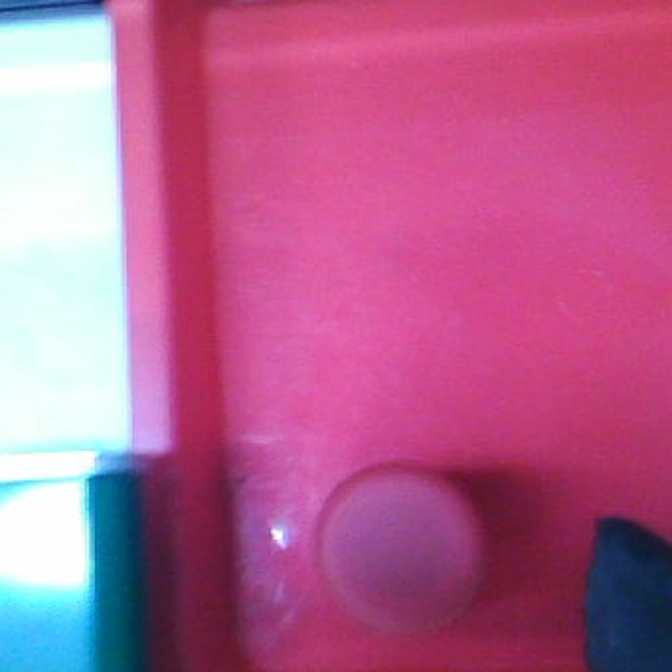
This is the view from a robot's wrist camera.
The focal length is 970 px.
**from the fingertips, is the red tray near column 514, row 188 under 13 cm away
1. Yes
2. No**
2. No

